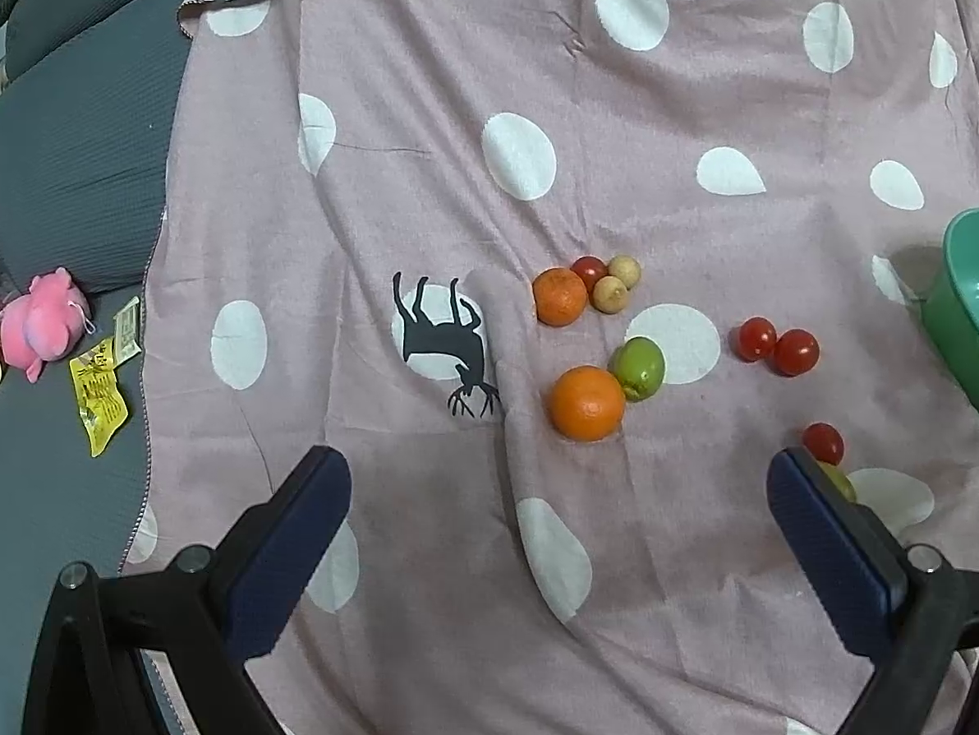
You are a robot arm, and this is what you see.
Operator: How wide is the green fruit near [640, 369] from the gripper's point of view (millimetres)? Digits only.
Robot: 34
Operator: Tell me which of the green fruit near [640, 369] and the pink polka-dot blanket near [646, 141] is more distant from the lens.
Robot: pink polka-dot blanket
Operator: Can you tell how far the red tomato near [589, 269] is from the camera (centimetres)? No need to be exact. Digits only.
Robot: 38
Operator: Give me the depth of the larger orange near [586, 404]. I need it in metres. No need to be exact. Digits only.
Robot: 0.29
